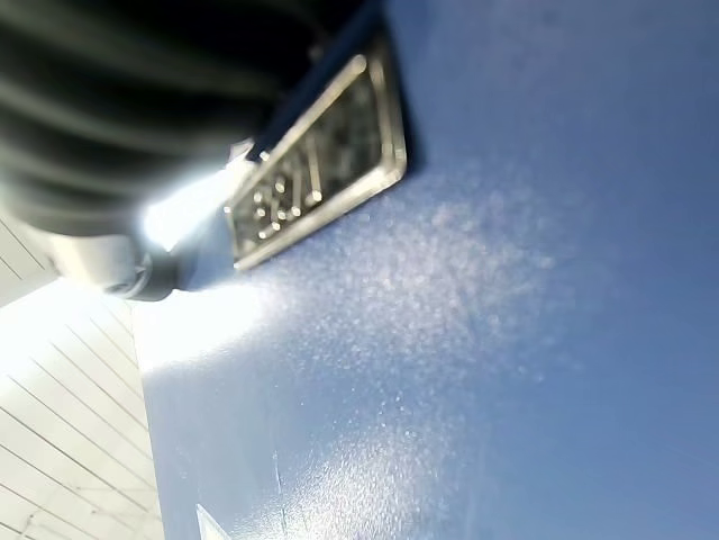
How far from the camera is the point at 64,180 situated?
0.096 meters

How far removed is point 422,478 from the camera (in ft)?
0.252

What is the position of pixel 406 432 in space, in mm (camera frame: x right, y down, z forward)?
(13, 30, 73)

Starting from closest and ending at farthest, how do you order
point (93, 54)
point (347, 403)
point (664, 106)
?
1. point (664, 106)
2. point (93, 54)
3. point (347, 403)

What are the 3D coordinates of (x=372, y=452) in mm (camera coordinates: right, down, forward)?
(7, 39, 84)

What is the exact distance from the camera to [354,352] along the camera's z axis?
0.284ft

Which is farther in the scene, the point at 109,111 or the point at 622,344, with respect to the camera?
the point at 109,111

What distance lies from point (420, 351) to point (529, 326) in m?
0.022

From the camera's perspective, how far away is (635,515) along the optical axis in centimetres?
4.4

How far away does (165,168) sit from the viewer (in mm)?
91

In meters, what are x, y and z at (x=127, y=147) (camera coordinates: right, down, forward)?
(-0.051, -0.033, 0.084)

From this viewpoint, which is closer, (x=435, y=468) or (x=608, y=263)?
(x=608, y=263)

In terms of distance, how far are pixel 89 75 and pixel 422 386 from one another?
86 mm

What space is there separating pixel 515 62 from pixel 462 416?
0.182 ft

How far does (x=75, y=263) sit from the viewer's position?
0.151 m

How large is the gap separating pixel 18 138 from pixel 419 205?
3.81 inches

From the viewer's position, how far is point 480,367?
59 mm

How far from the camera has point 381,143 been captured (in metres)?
0.065

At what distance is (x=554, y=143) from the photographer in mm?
45

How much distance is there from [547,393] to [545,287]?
0.015m

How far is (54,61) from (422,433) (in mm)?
96

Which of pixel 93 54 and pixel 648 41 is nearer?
pixel 648 41

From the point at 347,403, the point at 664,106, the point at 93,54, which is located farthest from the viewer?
the point at 347,403
